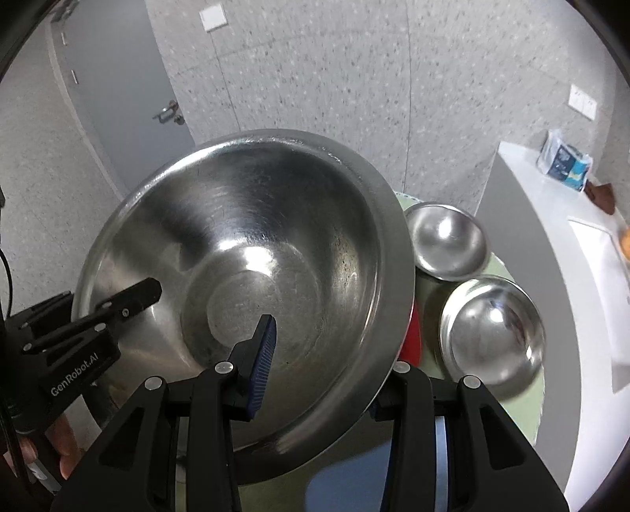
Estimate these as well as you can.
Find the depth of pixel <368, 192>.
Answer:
12.6 cm.
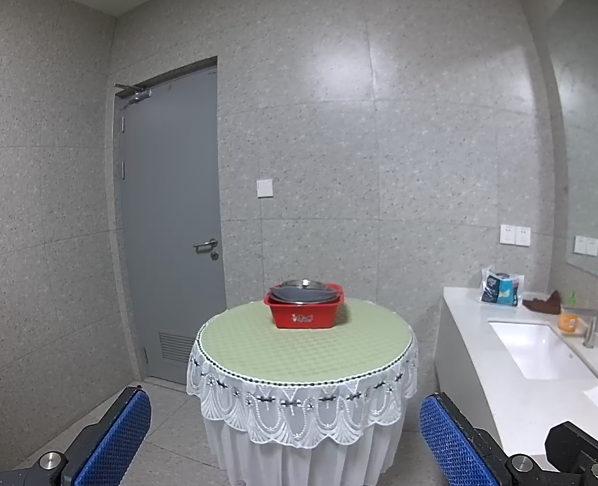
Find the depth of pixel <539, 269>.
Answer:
126.2 cm.
